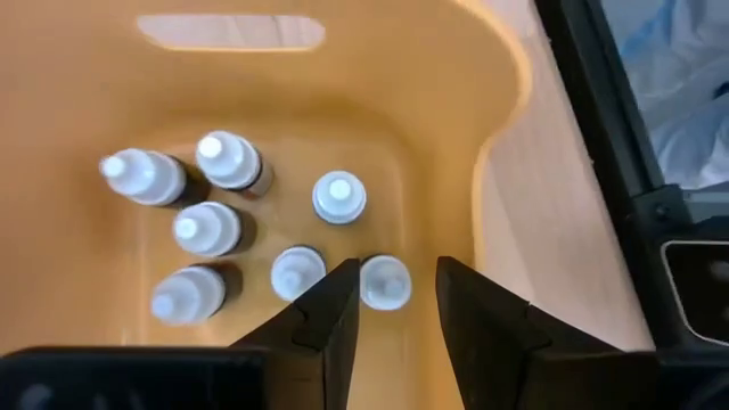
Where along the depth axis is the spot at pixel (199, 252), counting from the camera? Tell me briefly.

Depth: 0.114 meters.

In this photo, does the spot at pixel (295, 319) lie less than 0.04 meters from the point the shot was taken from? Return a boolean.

false

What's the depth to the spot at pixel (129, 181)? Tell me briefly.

0.105 meters from the camera.

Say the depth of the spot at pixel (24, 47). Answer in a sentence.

Its depth is about 0.091 meters.

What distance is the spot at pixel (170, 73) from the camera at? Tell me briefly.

Close to 0.116 meters.

